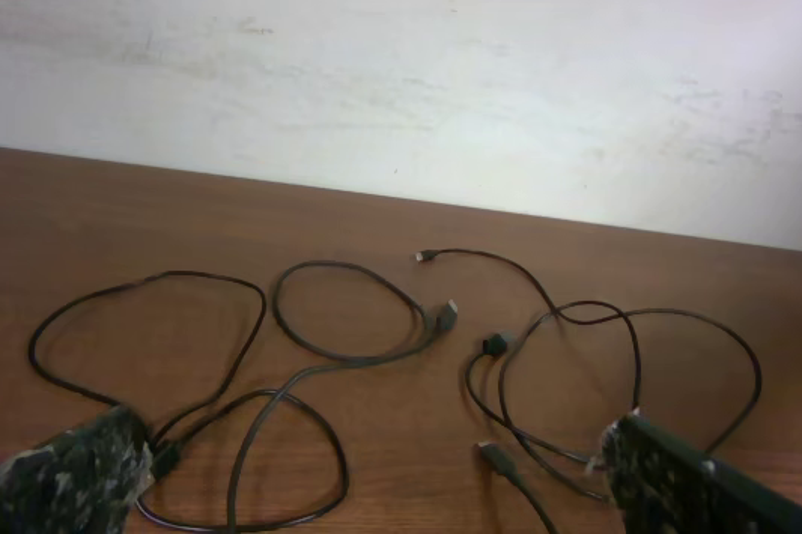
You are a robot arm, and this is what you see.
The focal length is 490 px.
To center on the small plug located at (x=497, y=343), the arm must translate right.
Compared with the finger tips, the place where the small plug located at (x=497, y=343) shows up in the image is higher.
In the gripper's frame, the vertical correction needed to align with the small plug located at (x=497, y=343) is 16 centimetres down.
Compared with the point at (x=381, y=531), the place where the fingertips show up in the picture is higher.
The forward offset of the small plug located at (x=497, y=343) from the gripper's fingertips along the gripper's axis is 26 centimetres.
